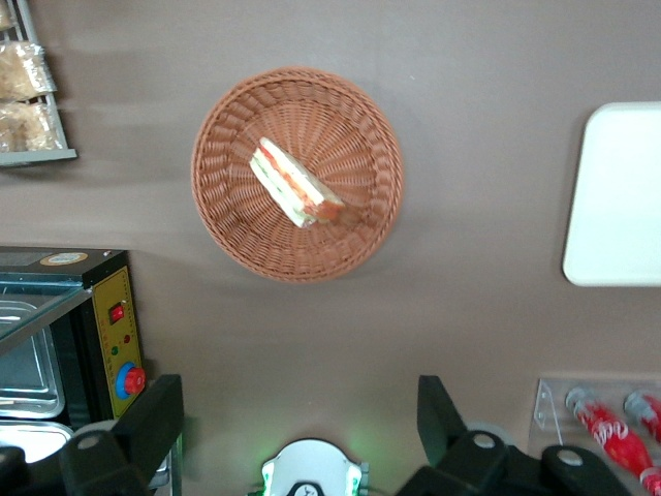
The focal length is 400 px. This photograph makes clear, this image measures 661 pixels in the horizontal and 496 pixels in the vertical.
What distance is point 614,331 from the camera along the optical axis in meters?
0.65

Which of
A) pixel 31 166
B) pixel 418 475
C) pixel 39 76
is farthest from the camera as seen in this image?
pixel 31 166

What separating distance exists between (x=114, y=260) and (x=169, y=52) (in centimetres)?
31.5

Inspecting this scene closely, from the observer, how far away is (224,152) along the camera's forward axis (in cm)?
57.9

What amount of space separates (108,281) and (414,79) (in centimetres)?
53.1

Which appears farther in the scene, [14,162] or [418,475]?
[14,162]

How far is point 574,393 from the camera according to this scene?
0.68 metres

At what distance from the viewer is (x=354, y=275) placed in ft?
2.11

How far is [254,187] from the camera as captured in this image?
1.968ft

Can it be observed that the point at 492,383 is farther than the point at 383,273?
Yes

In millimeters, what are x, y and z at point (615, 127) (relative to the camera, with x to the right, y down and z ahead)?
(396, -177, 560)

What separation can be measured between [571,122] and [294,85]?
0.39 meters

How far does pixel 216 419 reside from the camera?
0.74m

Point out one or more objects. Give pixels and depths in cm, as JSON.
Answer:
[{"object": "basket", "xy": [222, 222], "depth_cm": 59.4}]

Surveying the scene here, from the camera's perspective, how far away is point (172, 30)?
551 millimetres

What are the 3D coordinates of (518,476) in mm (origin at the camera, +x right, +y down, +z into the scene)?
(46, 55, 98)

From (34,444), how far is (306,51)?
2.382ft

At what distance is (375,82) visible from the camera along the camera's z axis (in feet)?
1.83
